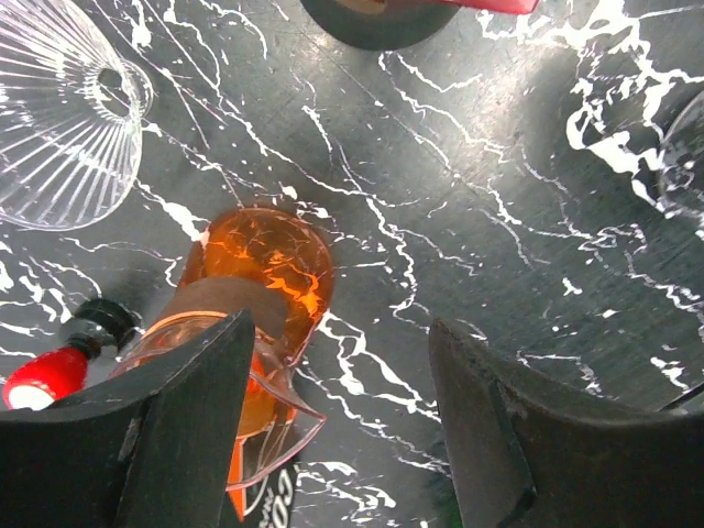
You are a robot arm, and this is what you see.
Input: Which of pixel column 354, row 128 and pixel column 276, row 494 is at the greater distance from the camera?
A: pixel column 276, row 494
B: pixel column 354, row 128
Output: A
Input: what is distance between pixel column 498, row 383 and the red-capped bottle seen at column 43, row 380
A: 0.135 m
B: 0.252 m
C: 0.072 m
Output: B
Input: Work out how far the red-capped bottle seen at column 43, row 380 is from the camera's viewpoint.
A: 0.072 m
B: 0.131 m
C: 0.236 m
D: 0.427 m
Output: C
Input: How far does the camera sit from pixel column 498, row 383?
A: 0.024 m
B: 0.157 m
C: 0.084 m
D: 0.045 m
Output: C
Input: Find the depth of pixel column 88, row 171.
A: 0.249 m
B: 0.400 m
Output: A
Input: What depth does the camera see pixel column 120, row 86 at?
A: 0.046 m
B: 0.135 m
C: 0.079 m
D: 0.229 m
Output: D
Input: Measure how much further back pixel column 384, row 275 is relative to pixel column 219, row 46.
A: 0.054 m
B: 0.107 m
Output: A
